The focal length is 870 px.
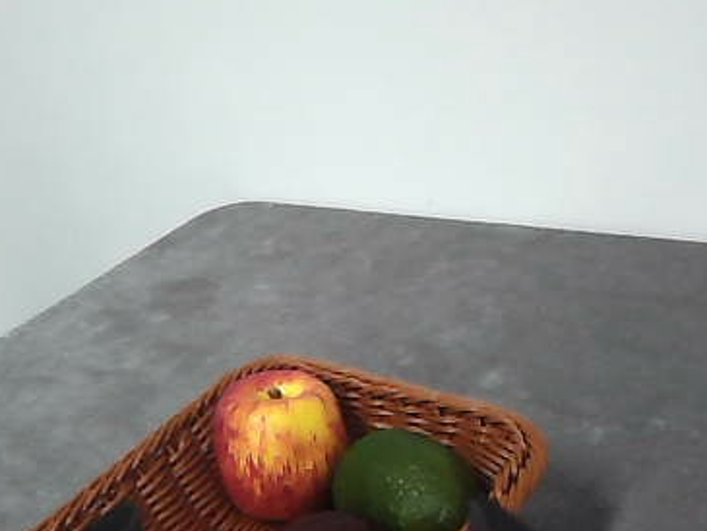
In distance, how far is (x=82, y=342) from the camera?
0.709 meters

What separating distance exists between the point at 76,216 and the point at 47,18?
25.4cm

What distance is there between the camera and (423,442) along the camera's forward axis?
39.8 centimetres

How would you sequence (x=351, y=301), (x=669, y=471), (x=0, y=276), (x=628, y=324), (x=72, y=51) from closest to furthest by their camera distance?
(x=669, y=471) < (x=628, y=324) < (x=351, y=301) < (x=72, y=51) < (x=0, y=276)

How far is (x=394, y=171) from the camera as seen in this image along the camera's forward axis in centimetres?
78.9

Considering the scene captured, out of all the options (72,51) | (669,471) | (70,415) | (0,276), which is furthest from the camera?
(0,276)

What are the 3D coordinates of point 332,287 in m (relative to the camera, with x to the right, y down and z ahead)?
(-0.017, 0.018, 0.700)

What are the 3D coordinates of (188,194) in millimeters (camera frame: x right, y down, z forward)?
(-183, -79, 964)

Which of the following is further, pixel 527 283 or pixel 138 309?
pixel 138 309

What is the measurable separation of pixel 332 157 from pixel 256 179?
0.106 m

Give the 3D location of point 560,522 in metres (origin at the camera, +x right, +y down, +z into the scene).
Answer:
(0.101, 0.126, 0.428)

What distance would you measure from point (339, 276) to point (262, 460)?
1.045ft

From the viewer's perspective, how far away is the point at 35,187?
44.16 inches

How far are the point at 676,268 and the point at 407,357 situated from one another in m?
0.197

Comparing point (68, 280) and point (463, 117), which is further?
point (68, 280)

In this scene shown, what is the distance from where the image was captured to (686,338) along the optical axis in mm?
542

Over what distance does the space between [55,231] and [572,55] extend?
756mm

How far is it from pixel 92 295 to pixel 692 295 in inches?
19.89

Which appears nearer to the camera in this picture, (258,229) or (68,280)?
(258,229)

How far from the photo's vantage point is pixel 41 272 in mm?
1230

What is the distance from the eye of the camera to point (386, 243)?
755 mm

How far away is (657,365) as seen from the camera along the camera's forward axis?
52.4 cm

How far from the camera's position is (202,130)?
90.5 centimetres
